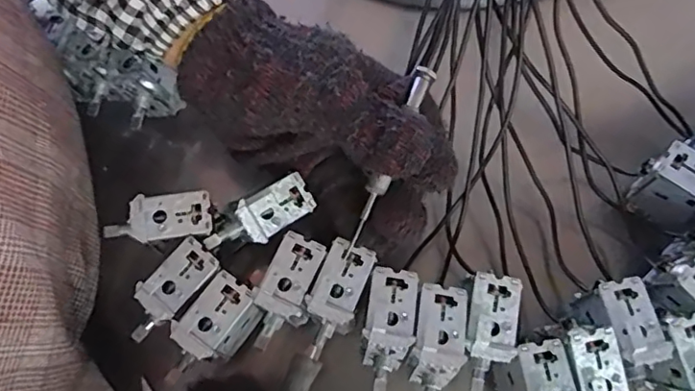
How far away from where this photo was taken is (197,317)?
25.4 centimetres

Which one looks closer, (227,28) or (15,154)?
(15,154)

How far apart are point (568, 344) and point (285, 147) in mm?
161

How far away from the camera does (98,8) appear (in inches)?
10.50

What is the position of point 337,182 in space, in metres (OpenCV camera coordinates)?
(-0.005, -0.007, 0.278)

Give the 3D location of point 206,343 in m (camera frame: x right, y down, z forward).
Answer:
(-0.064, 0.067, 0.249)

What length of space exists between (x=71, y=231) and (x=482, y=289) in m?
0.205

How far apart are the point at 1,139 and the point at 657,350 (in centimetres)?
28.8

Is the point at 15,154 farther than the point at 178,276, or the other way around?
the point at 178,276

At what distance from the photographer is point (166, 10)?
0.855ft

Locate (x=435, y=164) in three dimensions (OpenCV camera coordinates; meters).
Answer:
(0.039, -0.014, 0.246)

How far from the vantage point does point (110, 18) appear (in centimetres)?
26.7

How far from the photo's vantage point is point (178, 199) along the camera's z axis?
0.273m

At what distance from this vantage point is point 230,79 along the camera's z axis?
0.253 metres

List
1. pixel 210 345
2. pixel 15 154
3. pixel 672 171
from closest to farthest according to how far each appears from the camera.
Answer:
1. pixel 15 154
2. pixel 210 345
3. pixel 672 171

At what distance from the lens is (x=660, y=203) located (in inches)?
11.70

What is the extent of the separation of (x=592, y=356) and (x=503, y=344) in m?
0.039

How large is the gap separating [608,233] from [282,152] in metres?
0.209

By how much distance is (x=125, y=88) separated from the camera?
0.298 m

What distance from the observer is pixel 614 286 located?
10.16 inches

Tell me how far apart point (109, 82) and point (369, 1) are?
0.184 m

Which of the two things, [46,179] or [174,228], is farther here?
[174,228]

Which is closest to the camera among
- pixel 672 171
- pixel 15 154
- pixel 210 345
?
pixel 15 154
